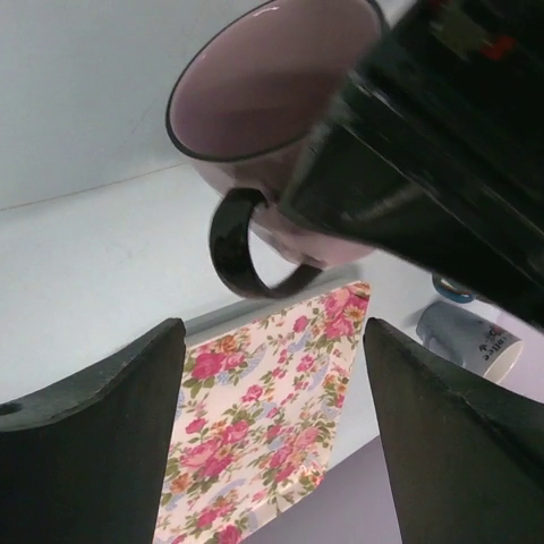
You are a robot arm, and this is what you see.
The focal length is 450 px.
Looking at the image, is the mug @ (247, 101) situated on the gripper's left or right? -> Left
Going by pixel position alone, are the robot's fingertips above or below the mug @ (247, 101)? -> Below
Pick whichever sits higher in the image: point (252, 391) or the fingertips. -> The fingertips
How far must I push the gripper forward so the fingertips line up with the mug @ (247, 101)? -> 9.7 centimeters
